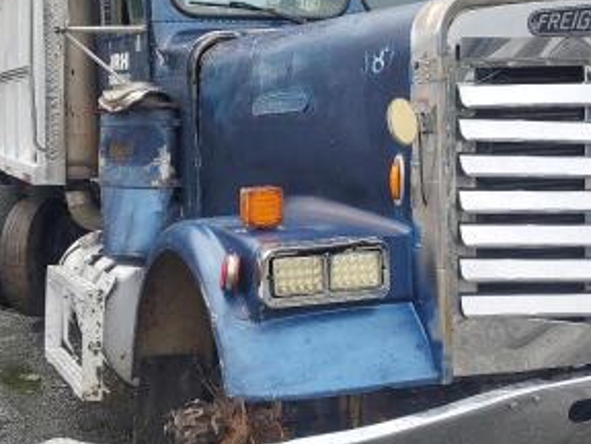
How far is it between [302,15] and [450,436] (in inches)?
99.8

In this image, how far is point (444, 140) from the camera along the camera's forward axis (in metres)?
3.23

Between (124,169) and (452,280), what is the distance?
2190 millimetres

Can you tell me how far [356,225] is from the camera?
3.58 m

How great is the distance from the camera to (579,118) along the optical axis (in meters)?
3.35

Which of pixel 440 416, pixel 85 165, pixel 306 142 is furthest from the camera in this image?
pixel 85 165

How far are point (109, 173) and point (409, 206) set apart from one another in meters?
2.14

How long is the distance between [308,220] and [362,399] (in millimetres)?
646

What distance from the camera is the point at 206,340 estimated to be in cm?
418

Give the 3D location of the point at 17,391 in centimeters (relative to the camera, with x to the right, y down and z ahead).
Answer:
(-154, 94, 618)

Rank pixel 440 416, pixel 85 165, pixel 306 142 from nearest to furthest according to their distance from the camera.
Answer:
pixel 440 416, pixel 306 142, pixel 85 165

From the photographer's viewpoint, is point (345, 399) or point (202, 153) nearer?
point (345, 399)

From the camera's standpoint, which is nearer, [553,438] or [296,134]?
[553,438]

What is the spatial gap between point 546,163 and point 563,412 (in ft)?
2.38

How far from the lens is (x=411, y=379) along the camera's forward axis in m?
3.23

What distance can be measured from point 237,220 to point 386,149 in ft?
1.88

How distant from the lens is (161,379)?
4.64m

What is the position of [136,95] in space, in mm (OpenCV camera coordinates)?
(-664, -526, 4661)

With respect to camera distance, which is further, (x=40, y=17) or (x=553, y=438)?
(x=40, y=17)

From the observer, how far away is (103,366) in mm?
4528

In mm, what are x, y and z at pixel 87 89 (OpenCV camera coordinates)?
(-1072, -681, 5743)

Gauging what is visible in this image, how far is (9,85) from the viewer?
778 cm

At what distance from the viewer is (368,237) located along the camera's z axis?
3.34 m
